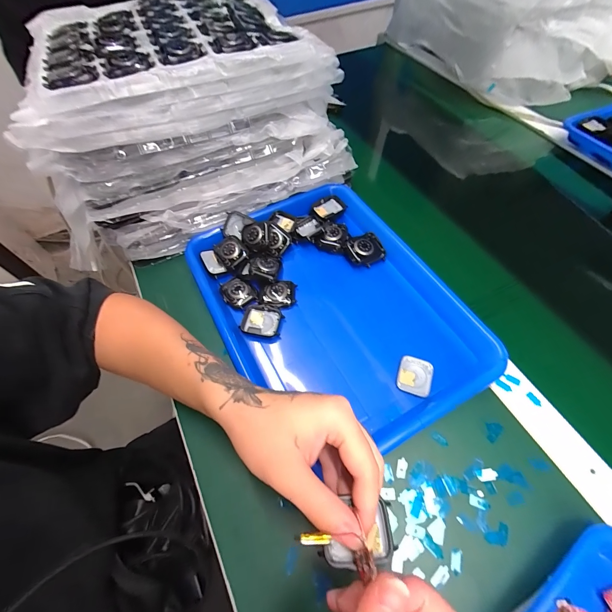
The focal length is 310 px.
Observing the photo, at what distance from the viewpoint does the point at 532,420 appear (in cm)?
30.5

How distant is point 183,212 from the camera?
0.39m

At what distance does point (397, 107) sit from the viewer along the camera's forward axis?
82.1cm

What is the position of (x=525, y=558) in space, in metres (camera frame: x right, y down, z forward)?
(0.180, 0.207, 0.251)

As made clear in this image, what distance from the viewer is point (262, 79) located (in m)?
0.34

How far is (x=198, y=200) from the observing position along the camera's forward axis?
0.39 meters

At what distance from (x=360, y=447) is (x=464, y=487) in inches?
6.12

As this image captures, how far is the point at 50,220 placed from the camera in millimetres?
1272

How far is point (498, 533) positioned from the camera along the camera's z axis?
0.853 ft

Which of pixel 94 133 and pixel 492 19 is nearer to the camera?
pixel 94 133

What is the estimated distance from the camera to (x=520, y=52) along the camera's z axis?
1.816ft

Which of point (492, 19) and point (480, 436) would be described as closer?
point (480, 436)

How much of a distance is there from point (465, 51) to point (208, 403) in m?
0.76

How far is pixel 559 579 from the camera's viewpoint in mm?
223

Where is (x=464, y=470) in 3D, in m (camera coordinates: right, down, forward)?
(0.147, 0.152, 0.284)

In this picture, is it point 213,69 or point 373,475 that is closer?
point 373,475

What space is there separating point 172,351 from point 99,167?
238 mm

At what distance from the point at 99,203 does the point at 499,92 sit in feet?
2.37

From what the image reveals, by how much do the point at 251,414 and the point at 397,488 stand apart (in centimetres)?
16.4

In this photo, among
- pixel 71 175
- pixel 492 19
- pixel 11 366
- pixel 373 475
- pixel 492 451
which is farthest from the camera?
pixel 492 19

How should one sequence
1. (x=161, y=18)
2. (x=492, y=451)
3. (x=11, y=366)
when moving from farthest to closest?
1. (x=161, y=18)
2. (x=492, y=451)
3. (x=11, y=366)

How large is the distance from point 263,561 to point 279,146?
43.8 centimetres

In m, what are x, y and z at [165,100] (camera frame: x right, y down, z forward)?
(-0.145, -0.211, 0.315)
